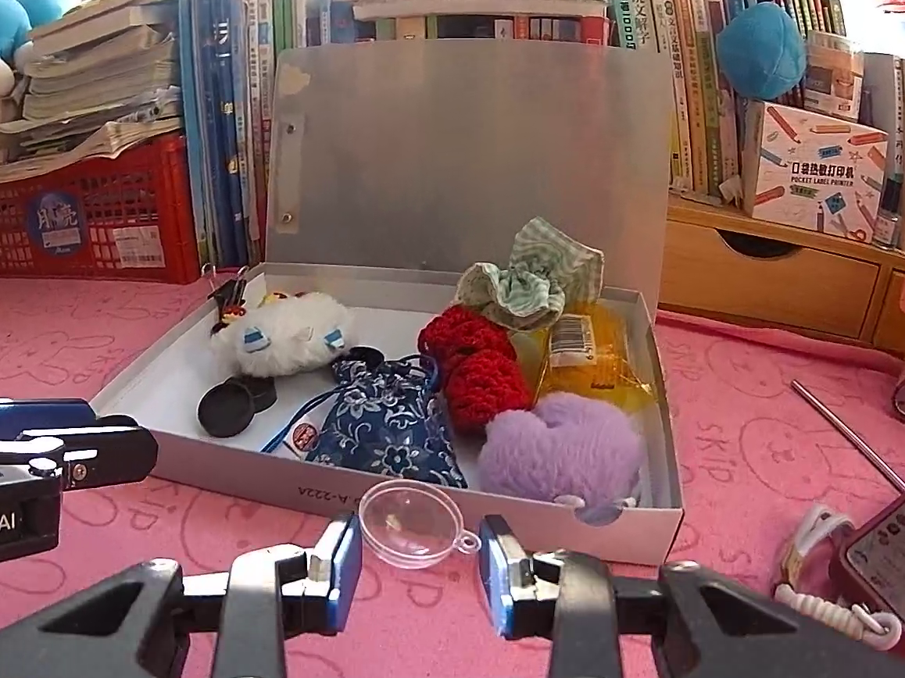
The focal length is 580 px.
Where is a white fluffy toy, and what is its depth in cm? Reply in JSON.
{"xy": [305, 331], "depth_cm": 32.7}
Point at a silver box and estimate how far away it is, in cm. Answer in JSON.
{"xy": [414, 155], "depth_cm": 42.4}
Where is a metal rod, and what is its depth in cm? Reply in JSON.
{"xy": [853, 437], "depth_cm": 29.6}
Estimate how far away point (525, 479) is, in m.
0.246
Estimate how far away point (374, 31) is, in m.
0.423
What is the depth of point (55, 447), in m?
0.143
